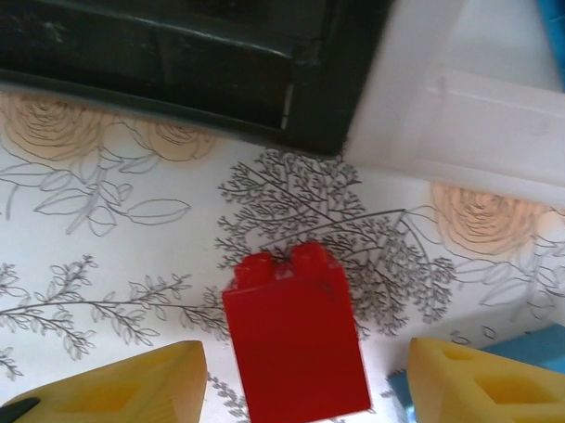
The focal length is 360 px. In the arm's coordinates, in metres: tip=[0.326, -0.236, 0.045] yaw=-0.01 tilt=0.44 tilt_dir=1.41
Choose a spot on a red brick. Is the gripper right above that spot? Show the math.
Red brick: at (297, 348)
Spot straight below the gripper: (307, 355)
Offset right in the picture: about -0.003 m
Offset up in the picture: about 0.003 m
Picture right, in the arm's axes = (cos(yaw), sin(yaw)) = (cos(-0.01), sin(-0.01)) = (1.000, -0.010)
Picture up, in the arm's axes = (-sin(yaw), cos(yaw)) = (0.010, 1.000)
Move = offset right * picture right + offset up * picture up = -0.003 * (1.000, -0.010) + 0.003 * (0.010, 1.000) = (-0.003, 0.003) m
Goal = tip + move = (0.326, -0.236) + (-0.003, 0.003) = (0.323, -0.233) m
Distance to move = sqrt((-0.003)^2 + 0.003^2) = 0.004 m
Lined up (within 0.02 m)? 0.004 < 0.02, so yes
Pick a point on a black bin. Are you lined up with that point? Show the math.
Black bin: at (186, 56)
Spot straight below the gripper: (307, 355)
Offset right in the picture: about -0.026 m
Offset up in the picture: about 0.072 m
Picture right, in the arm's axes = (cos(yaw), sin(yaw)) = (cos(-0.01), sin(-0.01)) = (1.000, -0.010)
Picture up, in the arm's axes = (-sin(yaw), cos(yaw)) = (0.010, 1.000)
Move = offset right * picture right + offset up * picture up = -0.026 * (1.000, -0.010) + 0.072 * (0.010, 1.000) = (-0.025, 0.072) m
Goal = tip + move = (0.326, -0.236) + (-0.025, 0.072) = (0.301, -0.164) m
Distance to move = sqrt((-0.025)^2 + 0.072^2) = 0.076 m
Lined up (within 0.02 m)? 0.076 >= 0.02, so no
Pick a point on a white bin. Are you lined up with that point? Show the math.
White bin: at (482, 111)
Spot straight below the gripper: (307, 355)
Offset right in the picture: about 0.037 m
Offset up in the picture: about 0.058 m
Picture right, in the arm's axes = (cos(yaw), sin(yaw)) = (cos(-0.01), sin(-0.01)) = (1.000, -0.010)
Picture up, in the arm's axes = (-sin(yaw), cos(yaw)) = (0.010, 1.000)
Move = offset right * picture right + offset up * picture up = 0.037 * (1.000, -0.010) + 0.058 * (0.010, 1.000) = (0.038, 0.058) m
Goal = tip + move = (0.326, -0.236) + (0.038, 0.058) = (0.364, -0.178) m
Distance to move = sqrt(0.038^2 + 0.058^2) = 0.069 m
Lined up (within 0.02 m)? 0.069 >= 0.02, so no
